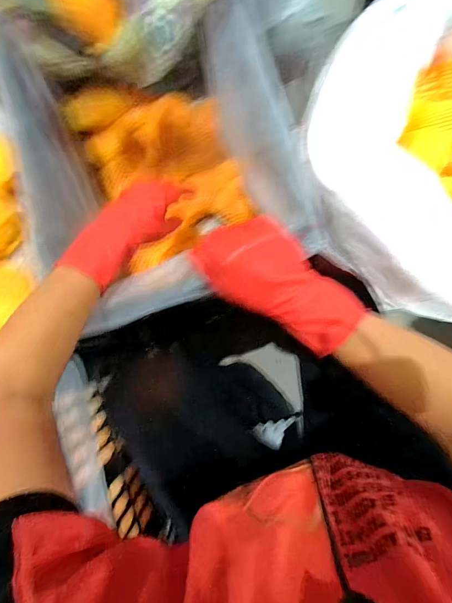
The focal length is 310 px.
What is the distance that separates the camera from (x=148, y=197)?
38.1 cm

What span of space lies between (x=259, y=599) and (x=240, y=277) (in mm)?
244

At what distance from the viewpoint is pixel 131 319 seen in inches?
14.01

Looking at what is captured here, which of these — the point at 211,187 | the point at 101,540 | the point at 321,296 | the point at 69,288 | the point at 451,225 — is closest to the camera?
the point at 101,540

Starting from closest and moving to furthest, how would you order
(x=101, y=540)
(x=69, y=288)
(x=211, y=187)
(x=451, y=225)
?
(x=101, y=540)
(x=69, y=288)
(x=451, y=225)
(x=211, y=187)

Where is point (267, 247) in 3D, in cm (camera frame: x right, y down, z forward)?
(4.0, -5.3, 30.3)

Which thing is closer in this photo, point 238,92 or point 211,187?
point 238,92

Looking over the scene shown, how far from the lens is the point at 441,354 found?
0.289 meters

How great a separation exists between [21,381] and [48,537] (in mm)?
113

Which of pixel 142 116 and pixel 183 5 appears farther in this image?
pixel 142 116

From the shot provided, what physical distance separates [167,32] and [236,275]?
11.87 inches

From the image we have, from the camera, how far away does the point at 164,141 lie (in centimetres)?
61.9

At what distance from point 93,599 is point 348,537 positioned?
20.0 cm

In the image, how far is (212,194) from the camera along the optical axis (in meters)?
0.596

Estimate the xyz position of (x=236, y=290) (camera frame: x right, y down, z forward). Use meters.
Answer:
(0.011, -0.012, 0.334)

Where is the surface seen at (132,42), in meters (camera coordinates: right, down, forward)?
(-0.109, -0.303, 0.352)

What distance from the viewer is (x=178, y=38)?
370 mm

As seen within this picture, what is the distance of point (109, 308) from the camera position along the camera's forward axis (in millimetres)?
346

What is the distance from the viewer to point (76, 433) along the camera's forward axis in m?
0.409

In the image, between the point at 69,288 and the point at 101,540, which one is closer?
the point at 101,540

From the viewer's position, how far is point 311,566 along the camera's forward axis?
0.795ft

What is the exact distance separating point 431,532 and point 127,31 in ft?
1.830

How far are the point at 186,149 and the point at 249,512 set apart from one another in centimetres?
60.3
